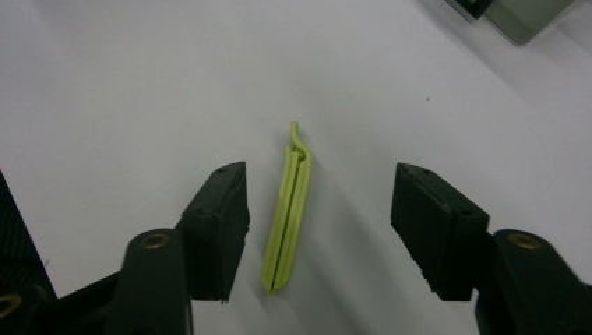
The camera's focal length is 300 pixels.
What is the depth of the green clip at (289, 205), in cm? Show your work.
Physical size ≈ 6.2 cm
Endpoints: (271, 295), (302, 143)
Size in the image = √((302 - 271)² + (295 - 143)²) = 155 px
Depth = focal length · physical size / size in the image = 300 · 6.2 / 155 = 12.0 cm
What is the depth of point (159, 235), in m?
0.065
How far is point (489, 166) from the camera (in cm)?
13.2
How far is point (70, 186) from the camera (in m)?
0.128
